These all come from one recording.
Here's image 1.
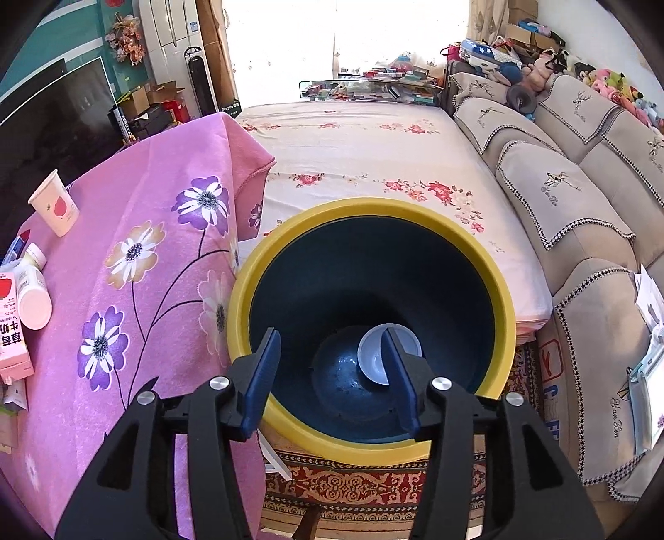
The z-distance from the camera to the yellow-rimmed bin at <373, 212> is 9.7in.
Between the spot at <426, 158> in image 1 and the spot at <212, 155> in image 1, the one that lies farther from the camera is the spot at <426, 158> in image 1.
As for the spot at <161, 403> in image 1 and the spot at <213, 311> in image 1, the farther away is the spot at <213, 311> in image 1.
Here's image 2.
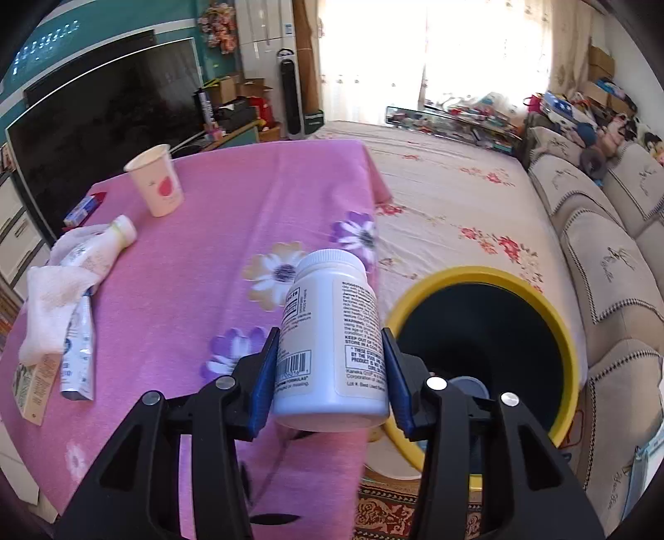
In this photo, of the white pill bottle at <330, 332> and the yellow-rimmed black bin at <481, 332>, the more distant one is the yellow-rimmed black bin.
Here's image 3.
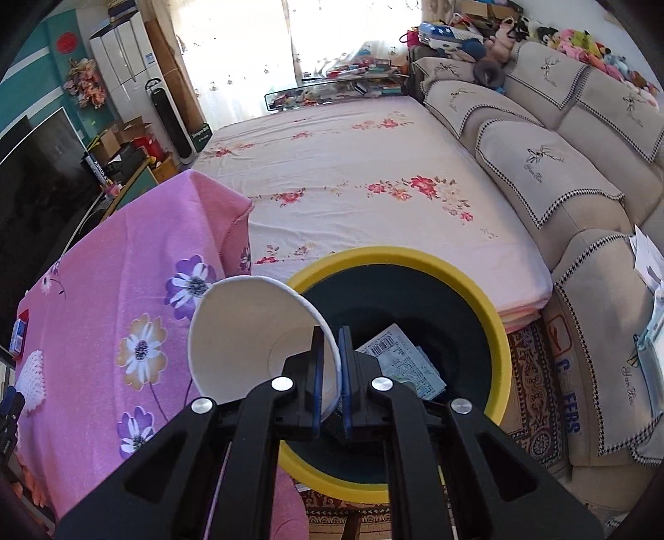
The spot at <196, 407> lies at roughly 2.4in from the camera.
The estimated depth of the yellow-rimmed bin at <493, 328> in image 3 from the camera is 7.2in.
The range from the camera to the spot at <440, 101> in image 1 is 67.0in.
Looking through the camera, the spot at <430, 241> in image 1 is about 9.5in away.
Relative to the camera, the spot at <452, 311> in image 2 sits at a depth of 11.0in.
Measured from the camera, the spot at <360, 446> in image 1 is 5.1in away.
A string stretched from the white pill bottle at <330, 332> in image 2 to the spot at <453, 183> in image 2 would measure 58.1in.
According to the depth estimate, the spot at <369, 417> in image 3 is 2.5in from the camera.
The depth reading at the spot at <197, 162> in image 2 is 13.8in.
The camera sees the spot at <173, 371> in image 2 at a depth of 6.0in.
